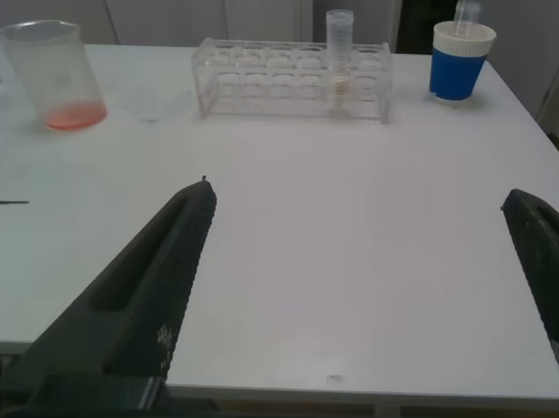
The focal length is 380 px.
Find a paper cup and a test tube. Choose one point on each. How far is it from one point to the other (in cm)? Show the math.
Paper cup: at (459, 53), depth ≈ 47.4 cm
Test tube: at (342, 82), depth ≈ 45.4 cm
Difference in the image plane ≈ 15.4 cm
Depth difference = 47.4 - 45.4 = 2.0 cm
Total distance = √(difference in the image plane² + depth difference²) = √(15.4² + 2.0²) = 15.5 cm
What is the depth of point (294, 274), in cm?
30.1
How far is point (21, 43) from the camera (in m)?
0.383
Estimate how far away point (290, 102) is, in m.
0.478
